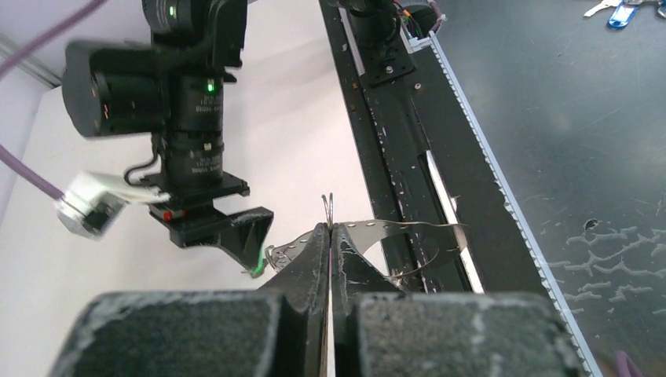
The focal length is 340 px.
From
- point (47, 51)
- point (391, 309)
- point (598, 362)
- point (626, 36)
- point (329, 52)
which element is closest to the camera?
point (391, 309)

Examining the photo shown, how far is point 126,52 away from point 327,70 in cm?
37.3

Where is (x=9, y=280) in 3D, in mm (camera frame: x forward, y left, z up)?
(579, 562, -157)

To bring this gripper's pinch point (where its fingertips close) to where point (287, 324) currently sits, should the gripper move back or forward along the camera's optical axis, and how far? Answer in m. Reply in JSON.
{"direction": "back", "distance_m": 0.109}

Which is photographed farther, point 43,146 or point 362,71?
point 43,146

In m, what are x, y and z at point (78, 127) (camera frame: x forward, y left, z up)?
(0.246, 0.189, 0.046)

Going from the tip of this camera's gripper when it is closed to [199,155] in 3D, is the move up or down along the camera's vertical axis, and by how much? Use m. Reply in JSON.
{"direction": "up", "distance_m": 0.048}

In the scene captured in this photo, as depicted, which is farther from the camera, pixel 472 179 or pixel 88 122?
pixel 472 179

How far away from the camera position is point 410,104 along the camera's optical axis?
48.2 centimetres

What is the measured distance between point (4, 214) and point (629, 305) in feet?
3.262

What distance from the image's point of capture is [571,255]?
0.345 metres

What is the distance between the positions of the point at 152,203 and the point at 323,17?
0.489 m

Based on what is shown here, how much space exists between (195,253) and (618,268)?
1.669 feet

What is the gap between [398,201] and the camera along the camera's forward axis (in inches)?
16.94

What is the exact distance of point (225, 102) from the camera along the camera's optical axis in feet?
1.991

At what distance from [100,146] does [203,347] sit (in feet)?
2.564

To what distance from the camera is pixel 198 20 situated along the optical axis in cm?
25.9

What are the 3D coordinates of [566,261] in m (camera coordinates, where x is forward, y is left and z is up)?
(0.344, -0.239, -0.074)

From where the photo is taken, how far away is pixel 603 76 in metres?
0.416

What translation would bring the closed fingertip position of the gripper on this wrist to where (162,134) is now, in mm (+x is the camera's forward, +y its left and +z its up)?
(130, 142, 64)

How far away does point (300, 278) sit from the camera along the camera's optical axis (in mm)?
86

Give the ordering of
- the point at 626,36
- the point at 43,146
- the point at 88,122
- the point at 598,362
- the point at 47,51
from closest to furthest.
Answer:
the point at 88,122 → the point at 598,362 → the point at 626,36 → the point at 43,146 → the point at 47,51

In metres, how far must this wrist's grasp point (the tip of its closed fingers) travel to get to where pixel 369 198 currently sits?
0.303

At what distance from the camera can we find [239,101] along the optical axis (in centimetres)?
59.6

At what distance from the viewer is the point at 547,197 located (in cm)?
37.5

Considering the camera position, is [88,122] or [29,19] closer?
[88,122]

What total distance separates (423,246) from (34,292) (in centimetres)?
62.6
